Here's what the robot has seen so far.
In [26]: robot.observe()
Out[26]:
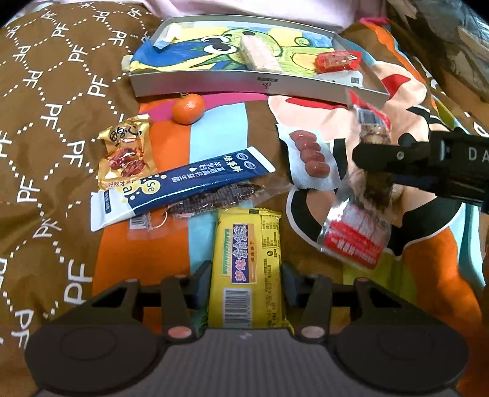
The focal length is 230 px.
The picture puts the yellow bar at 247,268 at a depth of 0.136 m.
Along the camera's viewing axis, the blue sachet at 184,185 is 0.182 m out.
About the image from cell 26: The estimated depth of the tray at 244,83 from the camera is 0.240 m.
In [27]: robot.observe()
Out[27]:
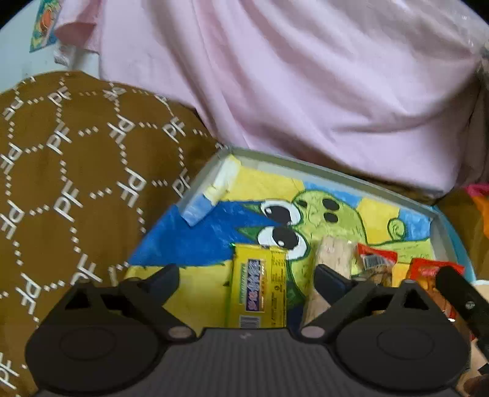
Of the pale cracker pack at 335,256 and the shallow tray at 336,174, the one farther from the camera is the shallow tray.
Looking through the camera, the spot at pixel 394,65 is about 0.262 m away.
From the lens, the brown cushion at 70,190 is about 0.173 m away.
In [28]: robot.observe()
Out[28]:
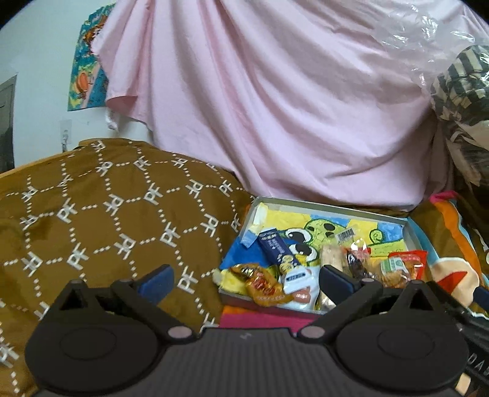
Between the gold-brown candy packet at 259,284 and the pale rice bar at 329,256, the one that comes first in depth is the gold-brown candy packet.
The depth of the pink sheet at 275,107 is 0.468 m.
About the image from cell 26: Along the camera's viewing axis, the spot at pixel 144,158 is 0.208 m out.
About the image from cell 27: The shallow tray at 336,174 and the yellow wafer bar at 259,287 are 0.195 m apart.
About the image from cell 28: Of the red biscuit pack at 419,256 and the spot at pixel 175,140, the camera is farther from the spot at pixel 175,140.
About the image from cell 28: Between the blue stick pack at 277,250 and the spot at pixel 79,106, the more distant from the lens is the spot at pixel 79,106.
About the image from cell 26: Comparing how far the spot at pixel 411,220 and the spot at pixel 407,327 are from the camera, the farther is the spot at pixel 411,220.
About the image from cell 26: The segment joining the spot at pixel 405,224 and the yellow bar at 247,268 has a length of 0.173 m.
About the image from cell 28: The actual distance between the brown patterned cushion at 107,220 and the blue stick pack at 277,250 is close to 0.273 m.
